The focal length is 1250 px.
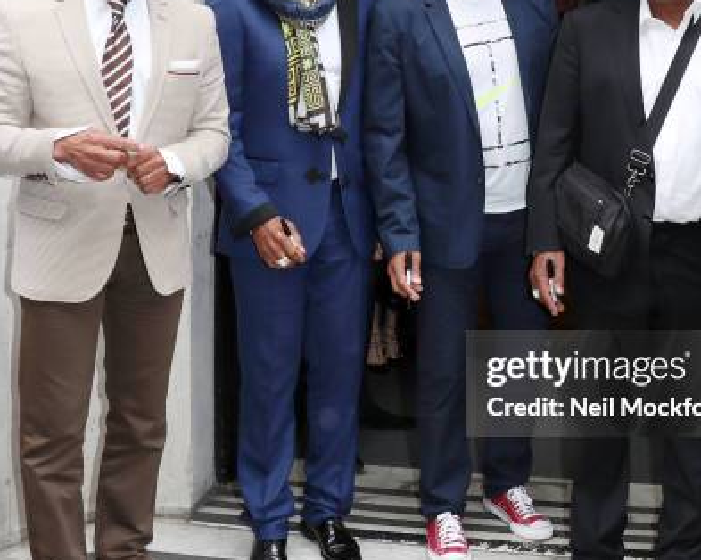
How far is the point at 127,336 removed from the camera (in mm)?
3558

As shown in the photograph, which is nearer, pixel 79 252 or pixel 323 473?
pixel 79 252

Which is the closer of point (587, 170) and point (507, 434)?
point (587, 170)

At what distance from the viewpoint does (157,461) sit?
373 centimetres

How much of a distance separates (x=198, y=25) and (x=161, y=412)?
3.70 ft

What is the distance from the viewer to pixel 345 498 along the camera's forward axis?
414 cm

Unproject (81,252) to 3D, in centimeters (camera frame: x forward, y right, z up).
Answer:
(335, -72, 7)

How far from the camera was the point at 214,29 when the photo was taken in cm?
358

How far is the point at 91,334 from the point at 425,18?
1.40 meters

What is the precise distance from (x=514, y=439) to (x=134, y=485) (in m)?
1.50

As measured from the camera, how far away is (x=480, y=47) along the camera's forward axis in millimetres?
3884

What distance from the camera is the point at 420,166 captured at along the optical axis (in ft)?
12.9

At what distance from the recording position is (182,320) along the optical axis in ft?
14.8

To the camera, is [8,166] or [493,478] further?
[493,478]

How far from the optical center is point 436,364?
407cm

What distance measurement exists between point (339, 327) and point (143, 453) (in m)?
0.74

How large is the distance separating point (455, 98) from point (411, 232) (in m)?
0.44

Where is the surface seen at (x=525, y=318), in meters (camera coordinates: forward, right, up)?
(4.19, 0.59, -0.13)

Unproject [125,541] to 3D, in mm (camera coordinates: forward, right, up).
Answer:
(3724, -665, -772)

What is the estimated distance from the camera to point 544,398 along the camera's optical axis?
15.1 feet

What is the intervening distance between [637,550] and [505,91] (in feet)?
5.39
